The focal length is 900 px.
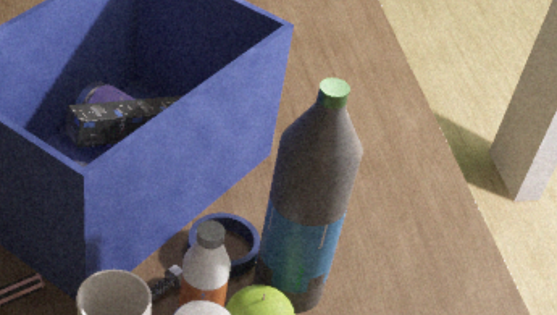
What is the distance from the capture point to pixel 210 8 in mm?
1220

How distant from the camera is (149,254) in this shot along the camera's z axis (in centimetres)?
113.1

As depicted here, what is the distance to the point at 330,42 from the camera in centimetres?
153.4

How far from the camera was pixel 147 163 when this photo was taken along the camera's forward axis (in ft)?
3.326

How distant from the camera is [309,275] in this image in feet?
3.454

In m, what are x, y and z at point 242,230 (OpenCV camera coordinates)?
(-0.046, 0.094, 1.174)

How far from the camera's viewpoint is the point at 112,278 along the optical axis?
99.3cm

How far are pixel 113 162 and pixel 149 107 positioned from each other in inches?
8.45

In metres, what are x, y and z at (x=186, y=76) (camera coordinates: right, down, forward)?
(-0.134, -0.117, 1.316)

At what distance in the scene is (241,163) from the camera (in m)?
1.237

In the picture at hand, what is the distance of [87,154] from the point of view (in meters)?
1.252

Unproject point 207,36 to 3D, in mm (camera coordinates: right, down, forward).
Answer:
(-98, -166, 1249)

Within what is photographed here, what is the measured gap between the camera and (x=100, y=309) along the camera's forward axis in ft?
3.356
